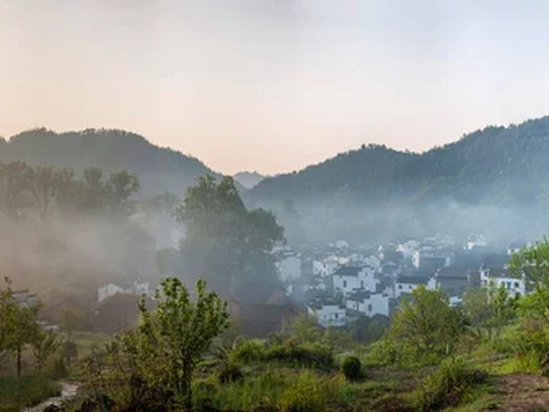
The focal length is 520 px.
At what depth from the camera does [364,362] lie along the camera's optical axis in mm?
15301

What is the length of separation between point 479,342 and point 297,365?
6.77 meters

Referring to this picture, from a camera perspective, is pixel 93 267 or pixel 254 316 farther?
pixel 93 267

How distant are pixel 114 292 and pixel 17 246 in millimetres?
18643

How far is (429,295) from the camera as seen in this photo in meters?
15.8

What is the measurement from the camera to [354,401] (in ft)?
31.7

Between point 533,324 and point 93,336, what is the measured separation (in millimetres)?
24741

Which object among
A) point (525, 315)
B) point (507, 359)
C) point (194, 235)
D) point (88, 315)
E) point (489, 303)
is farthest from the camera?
point (194, 235)

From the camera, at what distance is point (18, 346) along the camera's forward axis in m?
15.0

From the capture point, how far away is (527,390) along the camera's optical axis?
27.5 ft

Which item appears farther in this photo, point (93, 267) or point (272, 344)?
point (93, 267)

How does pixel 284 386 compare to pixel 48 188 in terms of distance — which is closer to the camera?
pixel 284 386

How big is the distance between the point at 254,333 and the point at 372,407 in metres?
30.3

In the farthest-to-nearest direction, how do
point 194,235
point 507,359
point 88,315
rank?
point 194,235, point 88,315, point 507,359

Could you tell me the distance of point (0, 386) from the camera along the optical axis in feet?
44.9

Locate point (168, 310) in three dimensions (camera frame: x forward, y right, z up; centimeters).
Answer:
(805, -153, -156)

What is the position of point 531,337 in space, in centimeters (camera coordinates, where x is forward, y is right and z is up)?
(1116, 593, -306)

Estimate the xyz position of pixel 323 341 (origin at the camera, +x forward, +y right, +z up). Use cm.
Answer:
(2405, 234, -632)

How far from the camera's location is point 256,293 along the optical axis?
5221 centimetres

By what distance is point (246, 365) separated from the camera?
1380 cm

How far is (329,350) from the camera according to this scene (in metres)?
15.1

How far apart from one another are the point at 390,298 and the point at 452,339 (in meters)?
36.9

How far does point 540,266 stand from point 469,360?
11.3 ft
